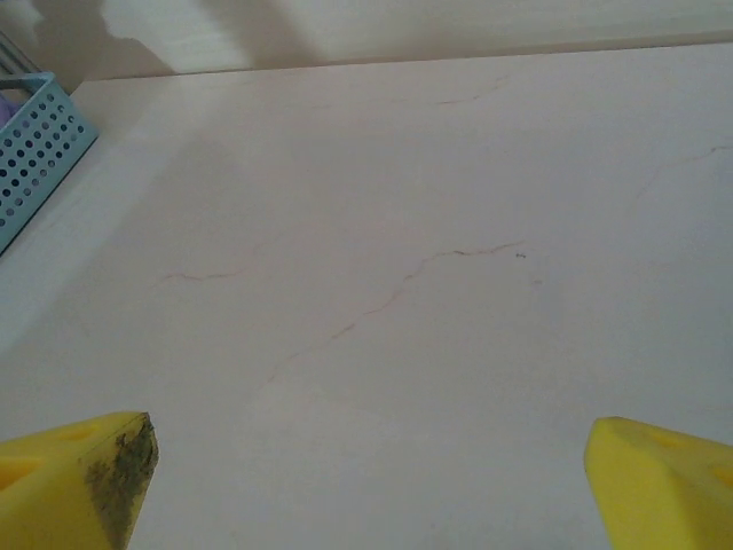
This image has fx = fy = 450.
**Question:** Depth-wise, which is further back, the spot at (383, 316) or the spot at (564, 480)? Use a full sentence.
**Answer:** Of the spot at (383, 316) and the spot at (564, 480), the more remote from the camera is the spot at (383, 316).

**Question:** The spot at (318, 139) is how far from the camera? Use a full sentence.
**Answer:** The range from the camera to the spot at (318, 139) is 44.4 cm.

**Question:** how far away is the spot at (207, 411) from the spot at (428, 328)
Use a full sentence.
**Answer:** The estimated distance from the spot at (207, 411) to the spot at (428, 328) is 16.6 cm.

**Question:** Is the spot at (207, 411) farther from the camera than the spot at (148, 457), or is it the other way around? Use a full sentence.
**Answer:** Of the spot at (207, 411) and the spot at (148, 457), the one with the larger depth is the spot at (207, 411).

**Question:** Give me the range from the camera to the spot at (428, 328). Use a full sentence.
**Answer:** The spot at (428, 328) sits 30.2 cm from the camera.

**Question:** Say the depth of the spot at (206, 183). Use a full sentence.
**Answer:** Seen from the camera, the spot at (206, 183) lies at a depth of 45.9 cm.

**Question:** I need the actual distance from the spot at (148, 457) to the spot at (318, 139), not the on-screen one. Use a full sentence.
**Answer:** The Euclidean distance from the spot at (148, 457) to the spot at (318, 139) measures 39.1 cm.

